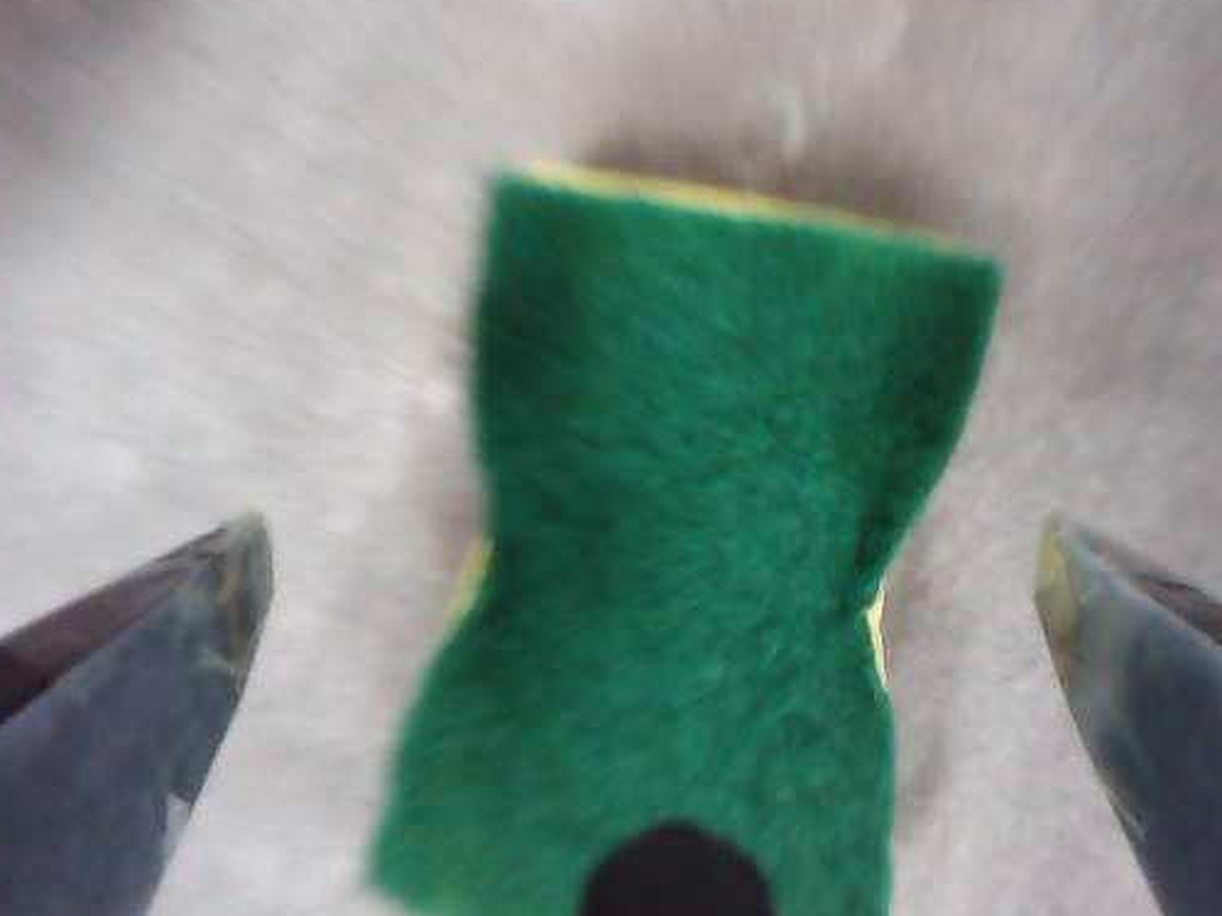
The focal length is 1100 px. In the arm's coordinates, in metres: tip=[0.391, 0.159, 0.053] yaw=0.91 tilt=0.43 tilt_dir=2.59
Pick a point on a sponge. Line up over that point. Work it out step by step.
Sponge: at (728, 378)
Where the gripper would land: (660, 536)
Gap right in the picture ~ 0.009 m
Gap up in the picture ~ 0.021 m
Picture right, in the arm's axes = (cos(yaw), sin(yaw)) = (cos(0.91), sin(0.91)) = (0.614, 0.790)
Picture up, in the arm's axes = (-sin(yaw), cos(yaw)) = (-0.790, 0.614)
Move = gap right * picture right + gap up * picture up = 0.009 * (0.614, 0.790) + 0.021 * (-0.790, 0.614) = (-0.011, 0.020) m
Goal = tip + move = (0.391, 0.159) + (-0.011, 0.020) = (0.380, 0.179) m
Distance to move = sqrt((-0.011)**2 + 0.020**2) = 0.023 m
Already lined up (within 0.02 m)? 0.023 >= 0.02, so no
